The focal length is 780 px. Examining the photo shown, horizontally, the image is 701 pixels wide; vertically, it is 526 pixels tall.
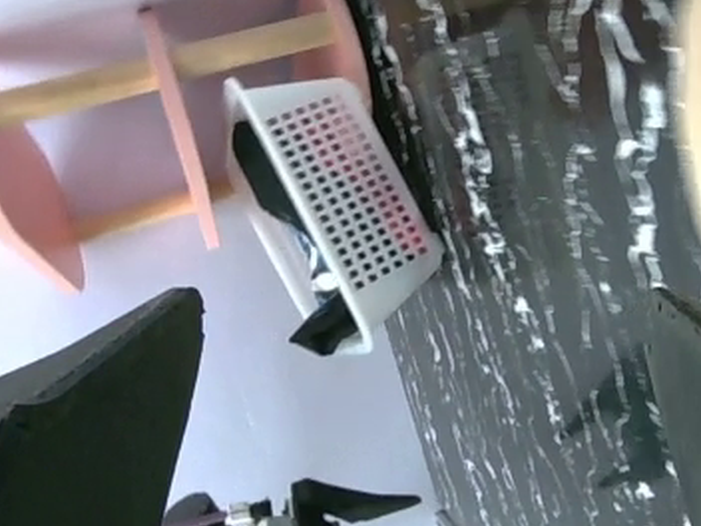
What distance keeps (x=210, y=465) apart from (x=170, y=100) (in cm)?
59.4

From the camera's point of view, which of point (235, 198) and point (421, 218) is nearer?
point (421, 218)

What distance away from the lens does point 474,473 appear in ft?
2.834

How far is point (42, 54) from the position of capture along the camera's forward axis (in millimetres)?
787

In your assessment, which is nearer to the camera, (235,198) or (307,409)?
(235,198)

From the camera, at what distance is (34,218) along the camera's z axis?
796 mm

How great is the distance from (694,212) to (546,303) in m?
0.199

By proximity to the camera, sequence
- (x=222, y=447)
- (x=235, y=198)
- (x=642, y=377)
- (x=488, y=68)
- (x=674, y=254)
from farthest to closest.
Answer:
(x=222, y=447), (x=235, y=198), (x=488, y=68), (x=642, y=377), (x=674, y=254)

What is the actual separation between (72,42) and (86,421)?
0.748 metres

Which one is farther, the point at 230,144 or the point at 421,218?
the point at 230,144

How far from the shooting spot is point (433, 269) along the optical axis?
27.49 inches

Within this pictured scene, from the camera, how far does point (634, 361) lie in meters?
0.422

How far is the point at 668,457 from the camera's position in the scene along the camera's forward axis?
421 millimetres

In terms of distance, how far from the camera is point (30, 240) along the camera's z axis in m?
0.750

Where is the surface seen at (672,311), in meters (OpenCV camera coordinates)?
(0.052, 0.008, 0.124)

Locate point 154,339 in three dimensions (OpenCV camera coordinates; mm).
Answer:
(-29, 11, 122)

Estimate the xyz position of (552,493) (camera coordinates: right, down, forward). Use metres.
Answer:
(0.164, 0.185, 0.633)

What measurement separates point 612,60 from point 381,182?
0.355m

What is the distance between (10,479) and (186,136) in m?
0.625

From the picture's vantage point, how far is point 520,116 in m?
0.459

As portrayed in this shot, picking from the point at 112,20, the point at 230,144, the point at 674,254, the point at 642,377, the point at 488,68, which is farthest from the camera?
the point at 230,144

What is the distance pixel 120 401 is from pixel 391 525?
112.8 cm

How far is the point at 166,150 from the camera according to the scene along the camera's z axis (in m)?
0.992
